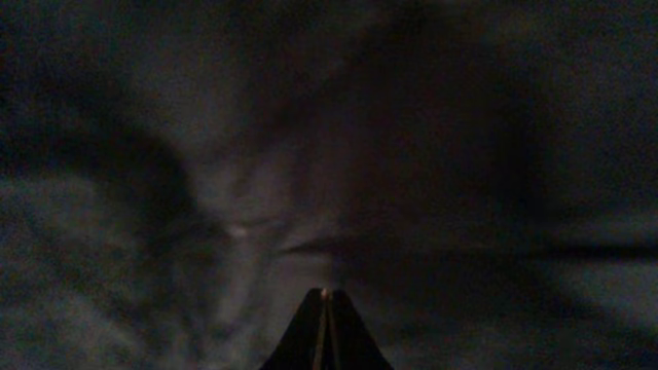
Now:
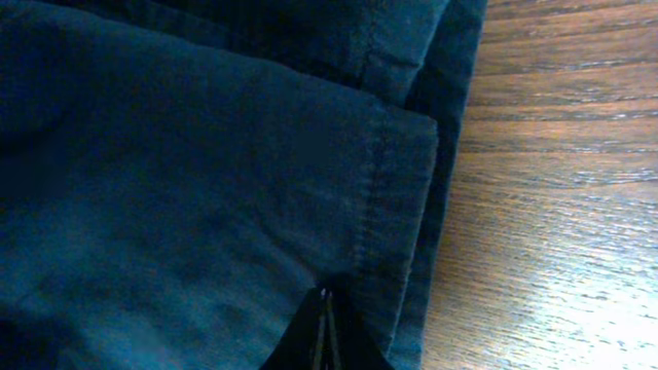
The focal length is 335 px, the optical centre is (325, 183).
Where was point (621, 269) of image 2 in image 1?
out of view
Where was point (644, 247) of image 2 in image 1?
out of view
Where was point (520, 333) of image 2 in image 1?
out of view
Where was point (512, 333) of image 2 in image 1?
out of view
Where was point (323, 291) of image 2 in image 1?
on the gripper
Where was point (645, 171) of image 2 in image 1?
out of view
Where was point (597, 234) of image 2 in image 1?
out of view
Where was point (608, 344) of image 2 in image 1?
out of view
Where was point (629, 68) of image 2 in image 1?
out of view
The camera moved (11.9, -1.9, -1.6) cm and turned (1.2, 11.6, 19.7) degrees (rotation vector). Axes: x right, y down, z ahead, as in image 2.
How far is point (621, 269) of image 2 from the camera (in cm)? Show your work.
Match in image 1: out of view, so can't triangulate
Depth ≈ 7.1 cm
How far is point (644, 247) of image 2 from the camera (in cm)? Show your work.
Match in image 1: out of view, so can't triangulate
Depth ≈ 6.8 cm
